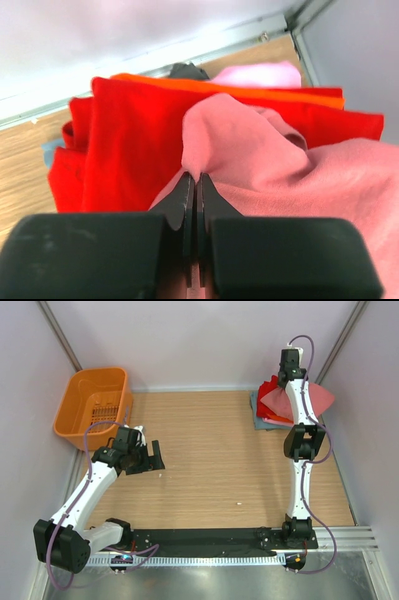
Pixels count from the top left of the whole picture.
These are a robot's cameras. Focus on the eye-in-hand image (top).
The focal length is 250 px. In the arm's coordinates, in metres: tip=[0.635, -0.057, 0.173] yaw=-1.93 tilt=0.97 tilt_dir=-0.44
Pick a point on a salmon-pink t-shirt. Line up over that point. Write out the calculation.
Salmon-pink t-shirt: at (280, 168)
Going straight down, the gripper lands at: (183, 174)
Offset right in the image ≈ 0.052 m
Offset up in the image ≈ 0.007 m
Image right, in the arm's axes = (cos(yaw), sin(yaw)) = (cos(-1.93), sin(-1.93)) = (-0.352, -0.936)
Image up, in the arm's axes = (-sin(yaw), cos(yaw)) = (0.936, -0.352)
Move = offset right × image right + offset up × image up = 0.052 × (-0.352, -0.936) + 0.007 × (0.936, -0.352) = (-0.012, -0.051) m
New position = tip + move = (0.635, -0.057) + (-0.012, -0.051) = (0.623, -0.108) m
Distance to move = √((-0.012)² + (-0.051)²) = 0.052 m
Lined up to begin with (within 0.02 m)? 0.052 ≥ 0.02, so no
